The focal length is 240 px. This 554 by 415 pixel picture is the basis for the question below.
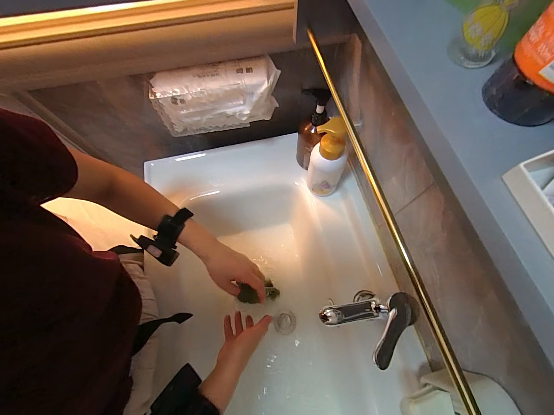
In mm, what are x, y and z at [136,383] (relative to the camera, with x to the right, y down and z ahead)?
(-219, 274, 370)

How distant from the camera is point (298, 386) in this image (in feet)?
1.787

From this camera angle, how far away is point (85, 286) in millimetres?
324

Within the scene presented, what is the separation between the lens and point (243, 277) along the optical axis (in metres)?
0.441

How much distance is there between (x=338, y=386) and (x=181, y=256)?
45.7cm

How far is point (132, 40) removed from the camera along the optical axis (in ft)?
1.297

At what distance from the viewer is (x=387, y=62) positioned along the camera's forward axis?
0.192 meters

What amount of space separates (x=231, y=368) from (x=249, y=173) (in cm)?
42.4

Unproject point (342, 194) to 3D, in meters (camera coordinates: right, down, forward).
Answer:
(0.154, -0.032, 0.559)

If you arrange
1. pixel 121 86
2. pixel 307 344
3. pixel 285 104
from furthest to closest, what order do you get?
pixel 285 104 → pixel 307 344 → pixel 121 86

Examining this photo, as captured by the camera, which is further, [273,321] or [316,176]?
[273,321]

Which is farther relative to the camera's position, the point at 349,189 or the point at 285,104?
the point at 285,104

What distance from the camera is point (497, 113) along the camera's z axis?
0.162 meters

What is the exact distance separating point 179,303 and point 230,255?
0.536 feet

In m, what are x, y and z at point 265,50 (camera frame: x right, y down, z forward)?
(-0.022, -0.296, 0.446)

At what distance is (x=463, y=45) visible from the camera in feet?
0.610

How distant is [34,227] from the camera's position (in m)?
0.283

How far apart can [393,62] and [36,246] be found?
428 mm

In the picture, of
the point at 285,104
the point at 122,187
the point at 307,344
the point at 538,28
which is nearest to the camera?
the point at 538,28

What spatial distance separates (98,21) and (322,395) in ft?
2.703

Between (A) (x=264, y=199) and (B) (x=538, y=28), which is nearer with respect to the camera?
(B) (x=538, y=28)

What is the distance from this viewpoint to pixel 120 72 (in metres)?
0.436

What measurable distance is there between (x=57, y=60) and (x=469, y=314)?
73.1 cm
